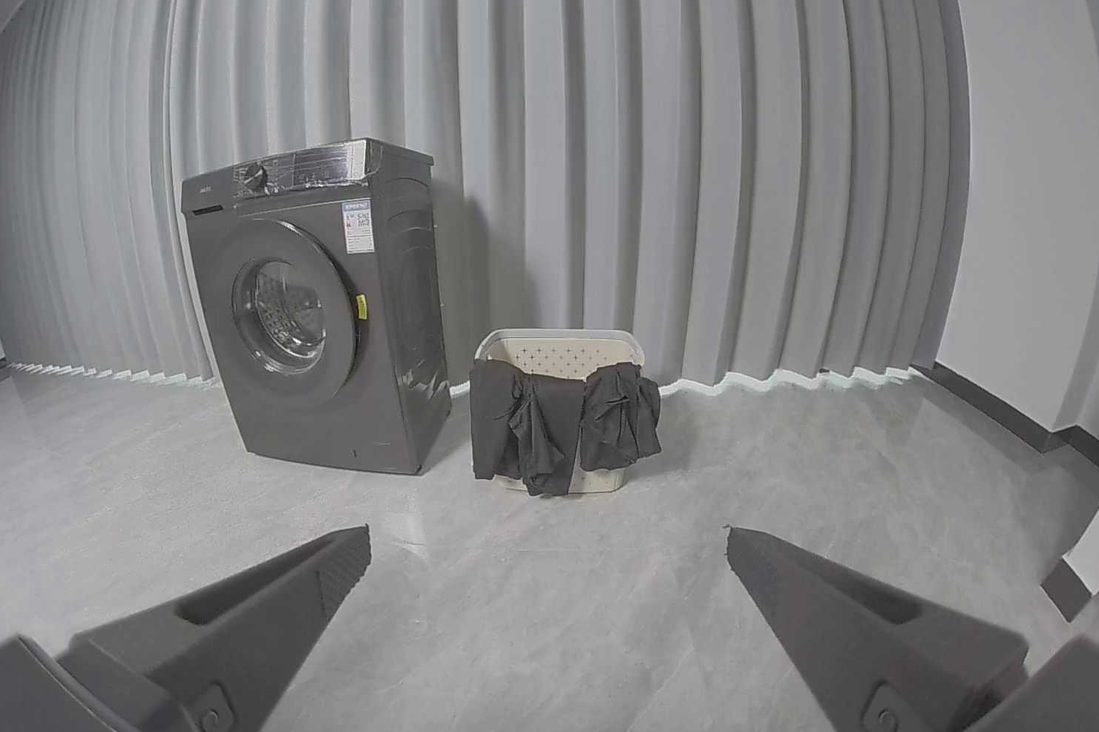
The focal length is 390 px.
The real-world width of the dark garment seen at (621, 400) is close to 16 centimetres.
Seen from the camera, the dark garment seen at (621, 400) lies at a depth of 75 centimetres.
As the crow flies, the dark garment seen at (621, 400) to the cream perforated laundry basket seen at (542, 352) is 35 centimetres.
